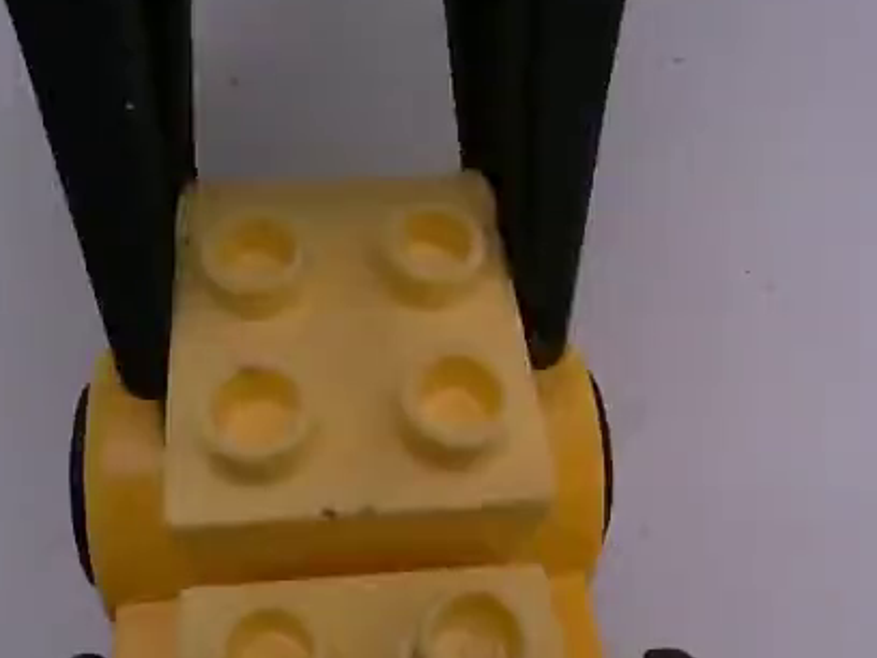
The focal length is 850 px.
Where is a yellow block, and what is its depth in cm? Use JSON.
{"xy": [351, 383], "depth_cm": 7.3}
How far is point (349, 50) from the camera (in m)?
0.178
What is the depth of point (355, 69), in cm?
17.5
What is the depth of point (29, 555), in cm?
11.3
